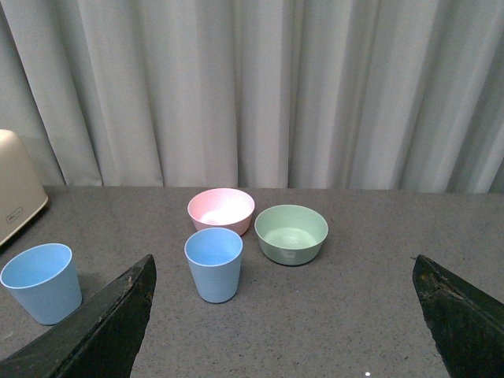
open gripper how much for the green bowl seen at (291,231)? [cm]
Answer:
11.3 cm
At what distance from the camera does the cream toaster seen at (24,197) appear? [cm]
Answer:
57.1 cm
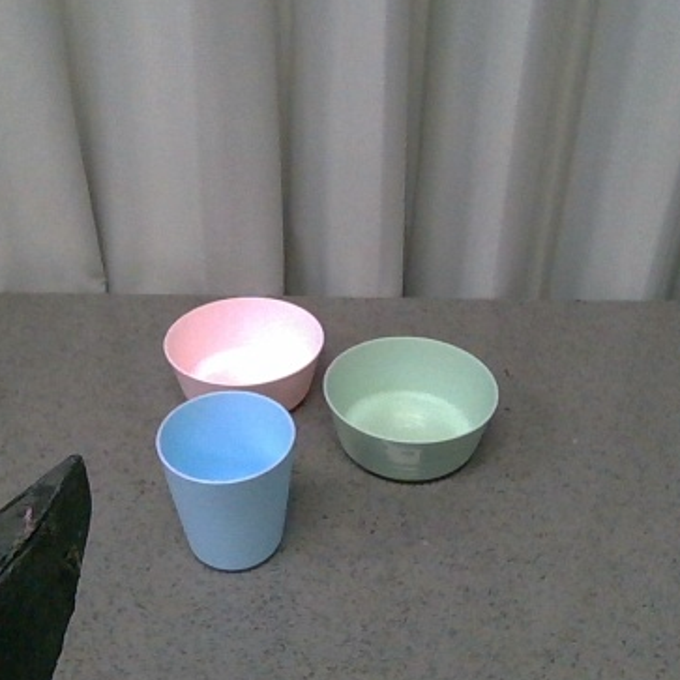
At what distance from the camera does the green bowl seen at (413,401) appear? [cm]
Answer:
56.0 cm
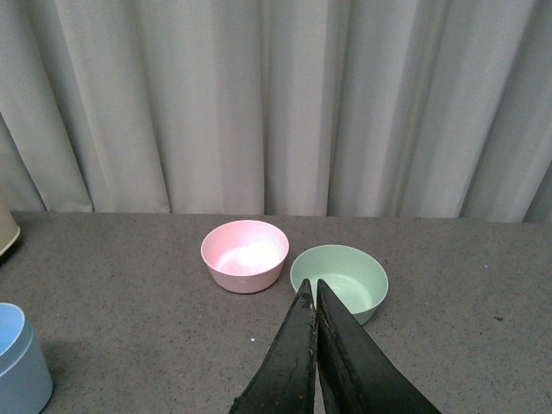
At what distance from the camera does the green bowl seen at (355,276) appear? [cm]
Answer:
46.4 cm
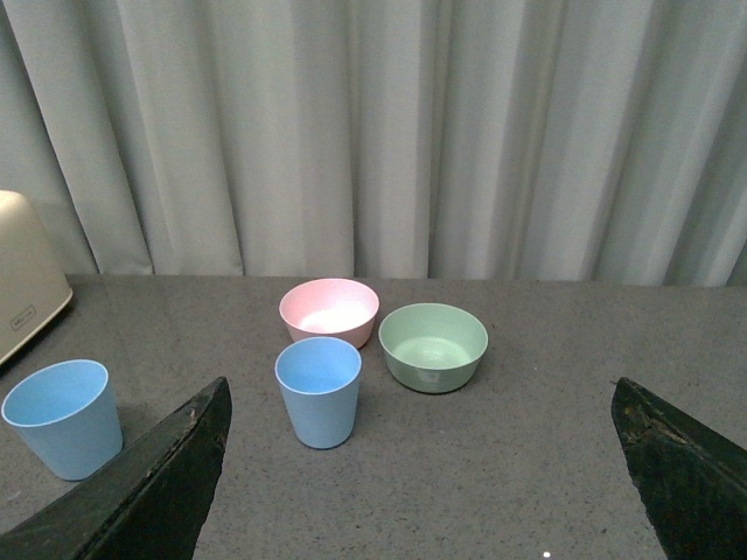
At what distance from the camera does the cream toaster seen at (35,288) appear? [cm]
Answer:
56.8 cm
